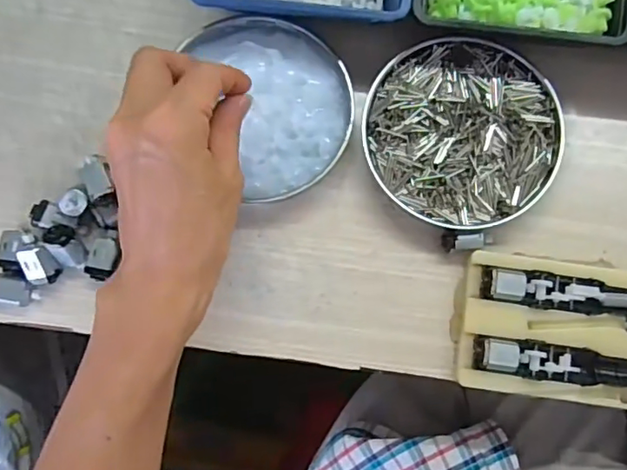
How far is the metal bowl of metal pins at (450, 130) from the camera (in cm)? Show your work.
Endpoints: (457, 37), (457, 247)
True size ≈ 14.7 cm
Size in the image = 247 - 37 = 210 px
Focal length ≈ 540 px
Depth = focal length · true size / size in the image = 540 · 14.7 / 210 = 37.8 cm
